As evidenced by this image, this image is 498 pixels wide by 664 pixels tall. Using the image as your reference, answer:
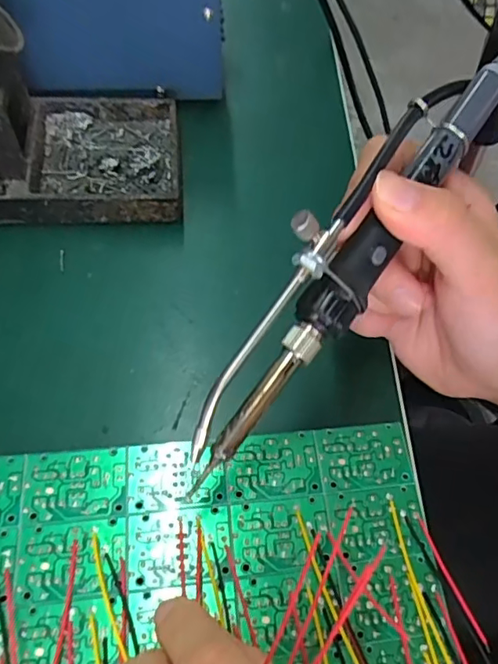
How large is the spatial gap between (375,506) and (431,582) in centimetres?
3.2

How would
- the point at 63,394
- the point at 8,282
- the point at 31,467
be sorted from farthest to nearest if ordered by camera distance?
the point at 8,282 > the point at 63,394 > the point at 31,467

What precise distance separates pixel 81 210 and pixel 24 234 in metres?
0.03

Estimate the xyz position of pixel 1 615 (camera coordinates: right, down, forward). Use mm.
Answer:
(-76, 90, 173)

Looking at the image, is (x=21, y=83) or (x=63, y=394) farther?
(x=21, y=83)

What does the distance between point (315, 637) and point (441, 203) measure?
14.8 centimetres

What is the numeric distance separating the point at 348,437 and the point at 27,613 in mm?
124

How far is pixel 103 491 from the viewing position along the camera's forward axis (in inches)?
7.72

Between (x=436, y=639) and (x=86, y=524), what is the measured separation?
0.12 metres

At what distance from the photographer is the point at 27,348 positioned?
24.3 cm

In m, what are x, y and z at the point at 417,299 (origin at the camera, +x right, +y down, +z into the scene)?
(0.064, -0.011, 0.205)

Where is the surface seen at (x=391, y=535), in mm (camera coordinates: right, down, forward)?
(52, 74, 188)

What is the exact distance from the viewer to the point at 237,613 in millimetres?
174

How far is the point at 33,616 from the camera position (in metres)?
0.17

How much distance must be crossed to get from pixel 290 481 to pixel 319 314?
0.208 feet

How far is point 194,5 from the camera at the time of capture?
29.0cm

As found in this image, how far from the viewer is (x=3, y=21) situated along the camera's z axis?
0.26 metres

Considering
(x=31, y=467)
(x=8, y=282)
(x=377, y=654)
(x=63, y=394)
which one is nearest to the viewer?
(x=377, y=654)

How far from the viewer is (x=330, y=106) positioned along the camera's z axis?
35.9 centimetres

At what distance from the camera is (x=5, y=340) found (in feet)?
0.80

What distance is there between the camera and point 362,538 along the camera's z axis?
0.19 metres

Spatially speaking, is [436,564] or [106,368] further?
[106,368]

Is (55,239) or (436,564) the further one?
(55,239)
